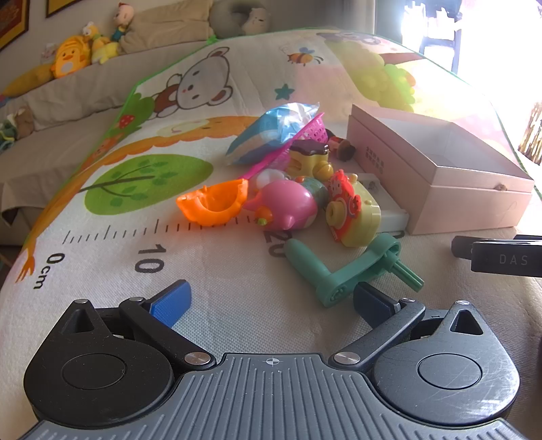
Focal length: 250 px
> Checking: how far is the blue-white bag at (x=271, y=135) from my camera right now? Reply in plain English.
The camera depth at the blue-white bag at (x=271, y=135) is 24.5 cm.
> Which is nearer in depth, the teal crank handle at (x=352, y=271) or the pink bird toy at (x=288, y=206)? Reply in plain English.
In the depth comparison of the teal crank handle at (x=352, y=271) and the pink bird toy at (x=288, y=206), the closer one is the teal crank handle.
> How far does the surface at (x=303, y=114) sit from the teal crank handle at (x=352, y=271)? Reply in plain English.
Taking depth into account, the teal crank handle at (x=352, y=271) and the surface at (x=303, y=114) are 20.5 cm apart.
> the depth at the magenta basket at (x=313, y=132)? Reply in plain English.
The distance between the lens and the magenta basket at (x=313, y=132) is 26.1 cm.
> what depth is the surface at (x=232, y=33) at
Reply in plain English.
The surface at (x=232, y=33) lies at roughly 95.5 cm from the camera.
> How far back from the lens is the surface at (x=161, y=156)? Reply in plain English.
In camera coordinates, the surface at (x=161, y=156) has a depth of 31.8 cm.
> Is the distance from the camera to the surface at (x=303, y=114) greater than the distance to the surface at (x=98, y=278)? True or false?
True.
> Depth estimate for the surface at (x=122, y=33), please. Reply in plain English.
The surface at (x=122, y=33) appears at a camera distance of 85.8 cm.
